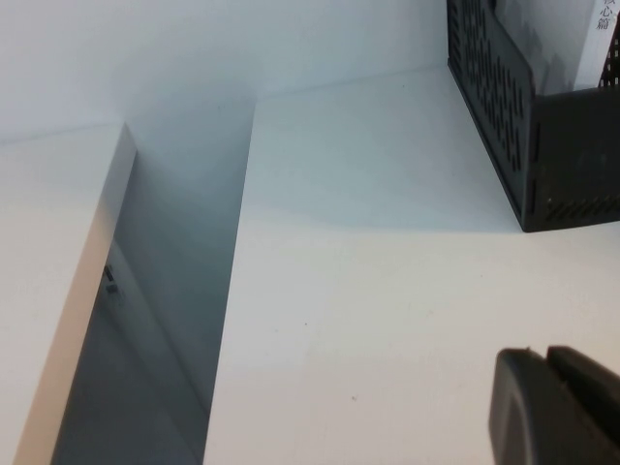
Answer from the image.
In terms of distance to the camera, which is greater: the point at 604,118 or the point at 321,137? Of the point at 604,118 and the point at 321,137, the more remote from the camera is the point at 321,137.
Okay, the point at 45,49 versus the stand near 542,145: which one's closer to the camera? Between the point at 45,49 and the stand near 542,145, the one closer to the camera is the stand near 542,145.
How much distance lies between the point at 438,423 and the point at 604,118, point to point? Measure in centimeters. As the crow flies, the point at 438,423 to the point at 604,118 is 18.8cm.
Guess how far the point at 374,20 is from the lens. Measure in centimeters. Measured from the camera, the point at 374,20 is 54.0cm away.
How much distance separates the camera from the point at 52,159? Measure in centimeters. The distance between the lens and the point at 52,159 is 56.6cm.
Between the stand near 542,145 and the point at 321,137, how far is it? Measure in centimeters. The point at 321,137 and the stand near 542,145 are 22.2cm apart.
Tell me how far into the scene the point at 310,34 sits, measured from the camera. Measure in centimeters. The distance from the camera to the point at 310,34 is 54.5cm.
how far is the point at 45,49 from the point at 374,20 in real life
Measure in centimeters. Straight-line distance, the point at 374,20 to the point at 45,49: 30.3cm.
